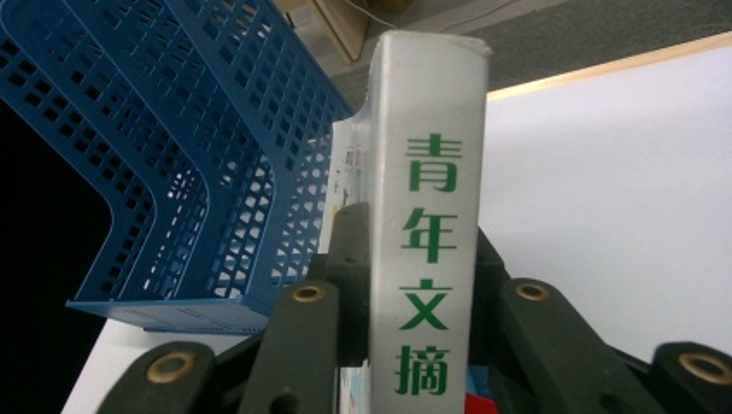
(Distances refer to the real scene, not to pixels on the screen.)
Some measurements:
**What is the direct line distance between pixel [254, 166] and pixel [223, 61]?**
0.145m.

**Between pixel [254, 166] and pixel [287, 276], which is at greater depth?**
Pixel [254, 166].

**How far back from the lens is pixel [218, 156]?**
0.365m.

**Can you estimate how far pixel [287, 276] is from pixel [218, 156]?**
0.143m.

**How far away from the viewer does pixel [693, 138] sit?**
0.262m.

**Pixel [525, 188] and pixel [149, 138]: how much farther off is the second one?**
0.088m.

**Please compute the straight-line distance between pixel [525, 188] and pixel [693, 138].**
0.114m.

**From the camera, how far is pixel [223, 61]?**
0.276m.

